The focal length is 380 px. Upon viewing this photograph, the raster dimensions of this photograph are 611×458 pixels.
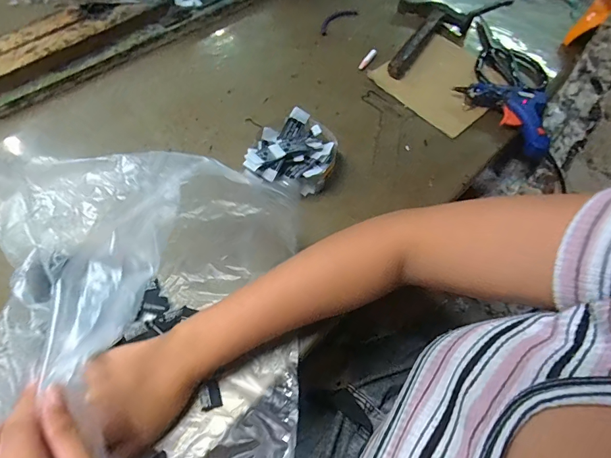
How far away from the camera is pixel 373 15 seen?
64.2cm

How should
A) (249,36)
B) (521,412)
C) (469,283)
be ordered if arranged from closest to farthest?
(521,412), (469,283), (249,36)

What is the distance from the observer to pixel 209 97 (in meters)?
0.541

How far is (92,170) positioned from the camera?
32.3 centimetres

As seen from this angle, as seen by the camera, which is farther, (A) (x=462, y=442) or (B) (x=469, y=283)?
(B) (x=469, y=283)

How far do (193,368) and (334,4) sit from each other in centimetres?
65.0

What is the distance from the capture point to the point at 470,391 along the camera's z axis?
217 mm

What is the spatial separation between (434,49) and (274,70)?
0.842 feet

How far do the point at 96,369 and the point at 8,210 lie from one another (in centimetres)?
15.9

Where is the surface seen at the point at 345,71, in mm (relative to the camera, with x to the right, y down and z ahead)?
(60, -239, 578)

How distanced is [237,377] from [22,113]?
0.450 metres

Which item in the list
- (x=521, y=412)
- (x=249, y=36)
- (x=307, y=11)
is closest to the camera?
(x=521, y=412)

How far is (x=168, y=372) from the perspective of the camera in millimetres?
313

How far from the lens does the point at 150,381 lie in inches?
12.11

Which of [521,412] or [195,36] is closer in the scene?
[521,412]

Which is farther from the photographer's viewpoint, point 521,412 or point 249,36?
point 249,36

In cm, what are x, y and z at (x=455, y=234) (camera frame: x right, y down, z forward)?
(11.3, 0.4, 28.7)

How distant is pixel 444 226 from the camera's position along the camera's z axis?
29.7cm

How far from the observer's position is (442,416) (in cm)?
22.1

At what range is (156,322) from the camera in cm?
36.7

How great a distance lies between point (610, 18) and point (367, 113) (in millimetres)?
268

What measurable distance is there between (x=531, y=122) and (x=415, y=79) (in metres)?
0.169

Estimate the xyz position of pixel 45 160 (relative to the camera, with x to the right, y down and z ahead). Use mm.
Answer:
(-227, -60, 333)
